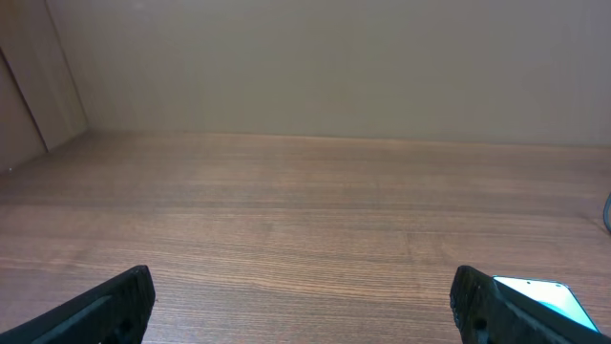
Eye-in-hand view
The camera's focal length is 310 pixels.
* **depth to the spot at <506, 200> (mm):** 435
* **distance from camera to the spot at <286, 255> (mm):** 345
* **depth at the spot at <305, 317> (mm):** 277
* **camera-to-spot at <432, 282> distance (mm):** 311
